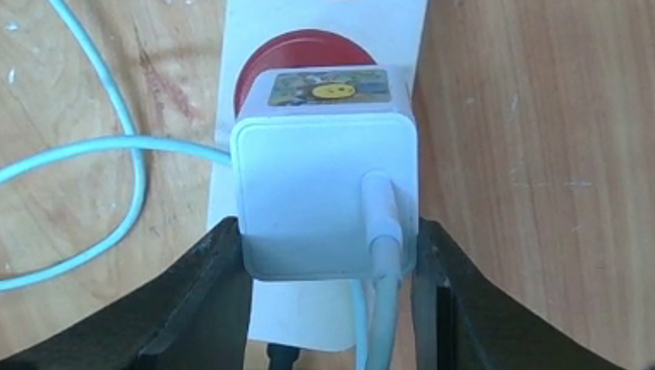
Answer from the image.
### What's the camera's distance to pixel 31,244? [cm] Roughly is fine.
Close to 23 cm.

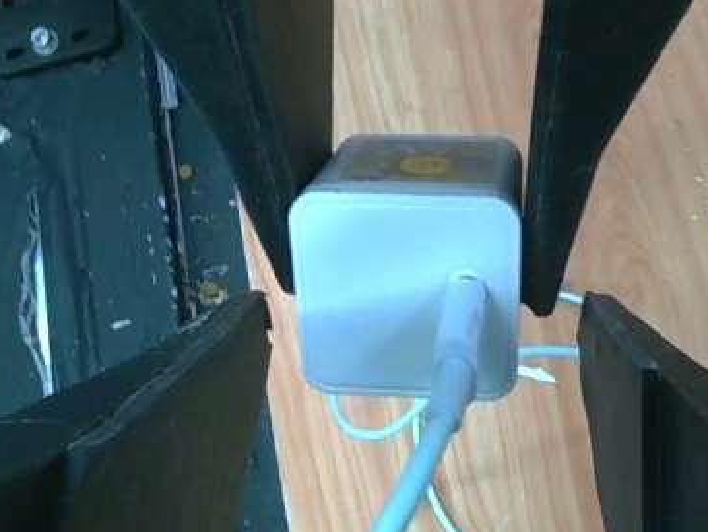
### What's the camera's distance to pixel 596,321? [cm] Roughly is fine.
Close to 13 cm.

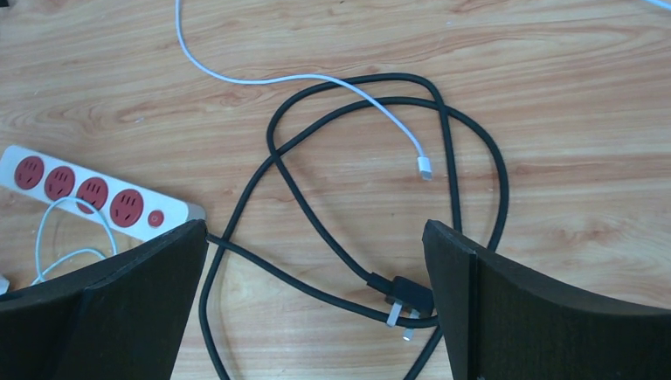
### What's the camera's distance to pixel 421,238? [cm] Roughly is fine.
Close to 32 cm.

